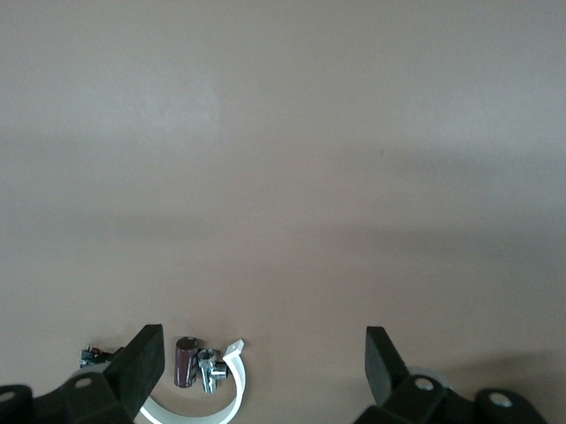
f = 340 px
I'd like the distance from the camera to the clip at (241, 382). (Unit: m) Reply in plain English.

The estimated depth of the clip at (241, 382) from the camera is 0.464 meters.

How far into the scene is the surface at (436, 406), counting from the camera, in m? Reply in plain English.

From the lens, the surface at (436, 406) is about 0.095 meters away.

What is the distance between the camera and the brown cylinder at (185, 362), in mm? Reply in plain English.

Relative to the camera, the brown cylinder at (185, 362) sits at a depth of 451 millimeters.

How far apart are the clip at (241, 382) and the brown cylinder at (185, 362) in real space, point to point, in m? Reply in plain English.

Between the clip at (241, 382) and the brown cylinder at (185, 362), the distance is 0.081 meters.

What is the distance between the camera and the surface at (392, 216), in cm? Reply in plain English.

The camera is separated from the surface at (392, 216) by 41.7 centimeters.

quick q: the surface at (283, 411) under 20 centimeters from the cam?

nope

